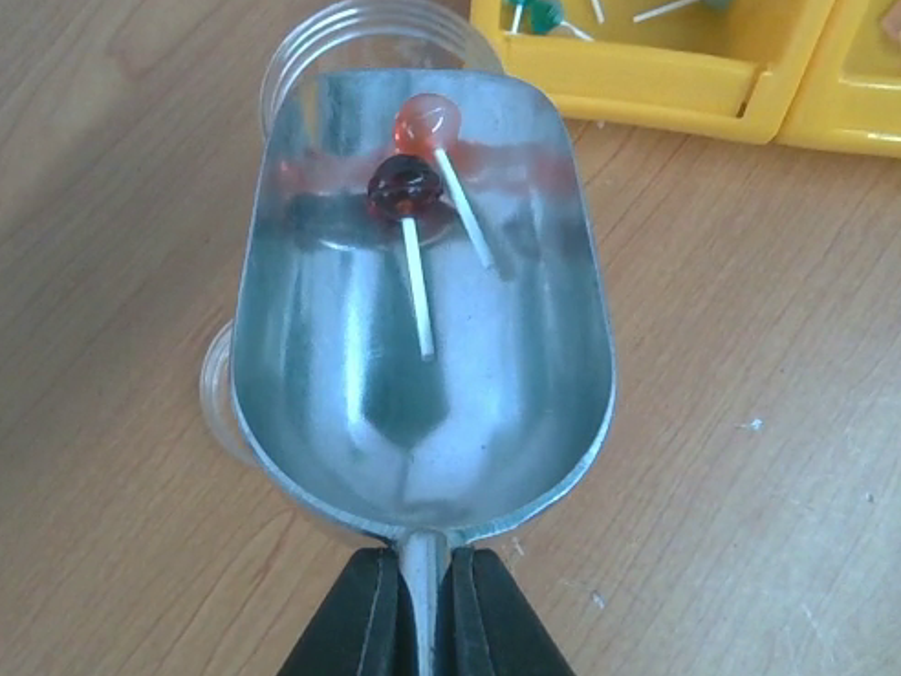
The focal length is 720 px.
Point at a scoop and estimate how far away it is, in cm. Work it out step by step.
Pixel: (418, 455)
Opposite edges: (238, 419), (608, 419)
Apparent size = 608 − 238 = 370 px
Physical size ≈ 5.1 cm
Depth = focal length × physical size ÷ apparent size = 720 × 5.1 ÷ 370 = 9.9 cm
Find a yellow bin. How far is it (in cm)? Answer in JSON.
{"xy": [797, 66], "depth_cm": 25.0}
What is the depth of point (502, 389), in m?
0.112
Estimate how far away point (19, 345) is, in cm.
28.1
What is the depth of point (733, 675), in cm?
25.9
